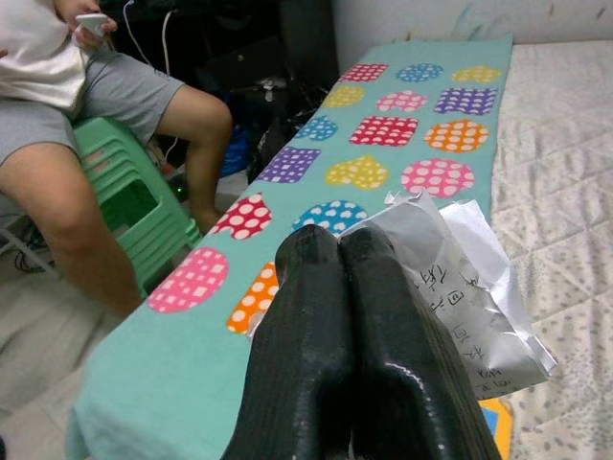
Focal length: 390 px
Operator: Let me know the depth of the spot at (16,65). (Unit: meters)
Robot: Roughly 0.790 m
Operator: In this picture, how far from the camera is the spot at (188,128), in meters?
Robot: Roughly 0.988 m
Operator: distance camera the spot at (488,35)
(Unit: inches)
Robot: Roughly 47.6 in
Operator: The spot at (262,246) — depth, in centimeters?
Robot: Roughly 65.5 cm
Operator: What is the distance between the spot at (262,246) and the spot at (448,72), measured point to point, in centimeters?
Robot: Roughly 77.4 cm
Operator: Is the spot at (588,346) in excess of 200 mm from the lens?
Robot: Yes
